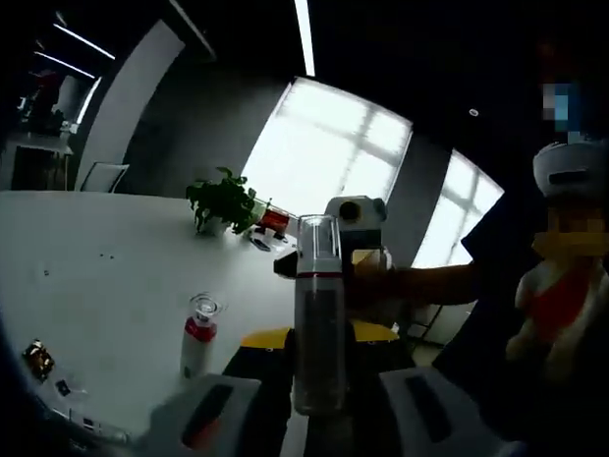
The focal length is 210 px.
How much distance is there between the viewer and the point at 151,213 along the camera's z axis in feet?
2.691

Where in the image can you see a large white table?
[107,250]

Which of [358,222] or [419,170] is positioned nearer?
[358,222]

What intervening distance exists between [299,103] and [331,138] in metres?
0.668

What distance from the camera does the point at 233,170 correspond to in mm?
2463

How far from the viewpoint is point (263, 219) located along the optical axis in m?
1.645

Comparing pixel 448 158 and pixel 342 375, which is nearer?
pixel 342 375

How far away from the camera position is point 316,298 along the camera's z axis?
0.328 feet

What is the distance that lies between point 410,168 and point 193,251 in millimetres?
2540

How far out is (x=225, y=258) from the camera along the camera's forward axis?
2.612 feet

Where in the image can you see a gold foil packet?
(35, 356)

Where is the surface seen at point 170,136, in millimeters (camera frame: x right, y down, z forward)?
(-2040, -1400, 2433)

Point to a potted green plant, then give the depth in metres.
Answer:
[219, 202], 0.903 metres

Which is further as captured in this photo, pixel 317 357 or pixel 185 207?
pixel 185 207

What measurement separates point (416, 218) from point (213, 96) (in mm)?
3308

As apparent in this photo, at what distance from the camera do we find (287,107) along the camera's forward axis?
2.421 meters

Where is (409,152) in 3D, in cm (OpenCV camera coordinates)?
(134.7, -97.8, 230.4)

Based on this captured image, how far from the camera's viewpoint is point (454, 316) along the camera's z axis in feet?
7.437

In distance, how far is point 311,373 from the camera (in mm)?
90

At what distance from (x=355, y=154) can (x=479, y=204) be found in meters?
2.105
